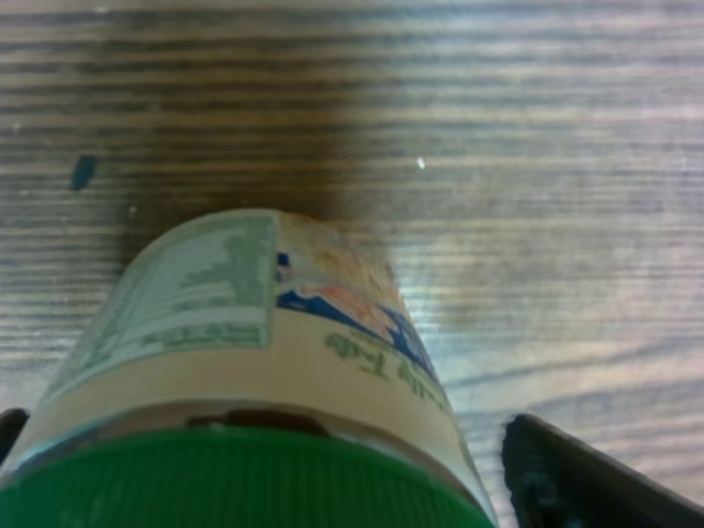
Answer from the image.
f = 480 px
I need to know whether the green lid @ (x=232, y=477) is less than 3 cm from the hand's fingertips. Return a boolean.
false
